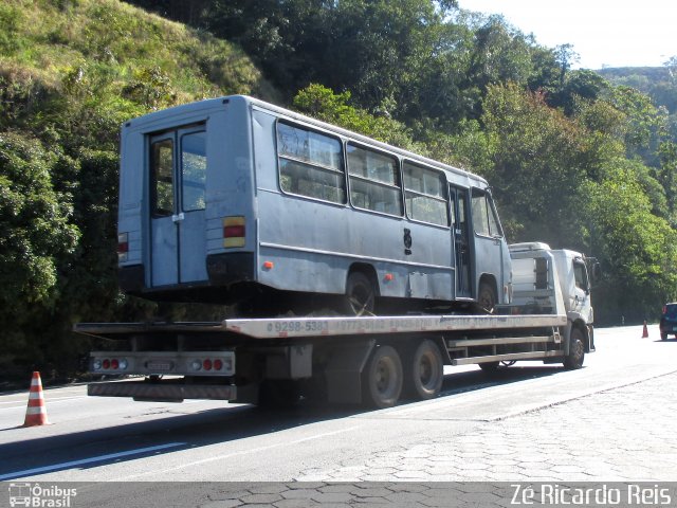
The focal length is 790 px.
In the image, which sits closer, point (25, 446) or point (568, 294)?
point (25, 446)

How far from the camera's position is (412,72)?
5384 centimetres

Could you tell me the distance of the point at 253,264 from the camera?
880 cm

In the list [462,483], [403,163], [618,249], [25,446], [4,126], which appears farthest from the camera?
[618,249]

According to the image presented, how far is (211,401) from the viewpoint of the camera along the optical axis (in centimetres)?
1320

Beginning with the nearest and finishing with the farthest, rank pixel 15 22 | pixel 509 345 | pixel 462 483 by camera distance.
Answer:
pixel 462 483, pixel 509 345, pixel 15 22

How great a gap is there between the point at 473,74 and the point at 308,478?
198 feet

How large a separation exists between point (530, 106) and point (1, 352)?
36192mm

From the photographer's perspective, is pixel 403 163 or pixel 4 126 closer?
pixel 403 163

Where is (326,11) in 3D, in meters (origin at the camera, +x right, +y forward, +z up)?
(-0.79, 51.69, 15.86)

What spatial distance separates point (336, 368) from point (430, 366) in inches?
90.2

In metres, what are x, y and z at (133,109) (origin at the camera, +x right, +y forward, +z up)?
(-5.97, 23.06, 4.21)

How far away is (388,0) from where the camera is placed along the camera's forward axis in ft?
172

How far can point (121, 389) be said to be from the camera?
8.99 m

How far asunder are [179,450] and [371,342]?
3204mm

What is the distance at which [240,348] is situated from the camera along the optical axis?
8961 millimetres

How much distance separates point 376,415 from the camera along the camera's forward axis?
1021 centimetres

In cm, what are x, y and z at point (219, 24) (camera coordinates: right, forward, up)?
(-747, 4969, 1438)

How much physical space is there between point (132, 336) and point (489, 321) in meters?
6.43

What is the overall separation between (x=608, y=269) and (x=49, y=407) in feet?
143

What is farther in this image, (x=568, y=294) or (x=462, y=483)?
(x=568, y=294)

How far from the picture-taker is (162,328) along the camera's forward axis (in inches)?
344

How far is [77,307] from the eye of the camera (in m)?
19.6
